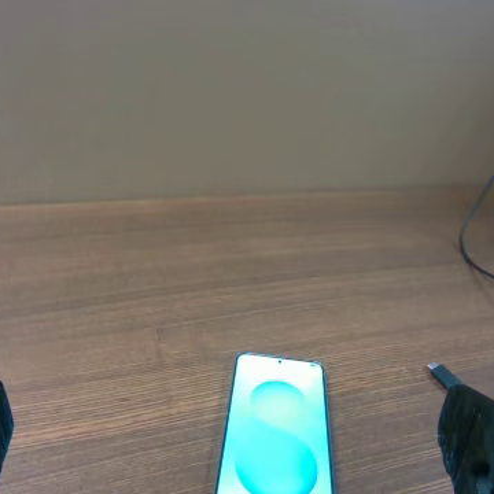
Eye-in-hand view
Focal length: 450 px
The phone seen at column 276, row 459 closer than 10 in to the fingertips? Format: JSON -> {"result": true}
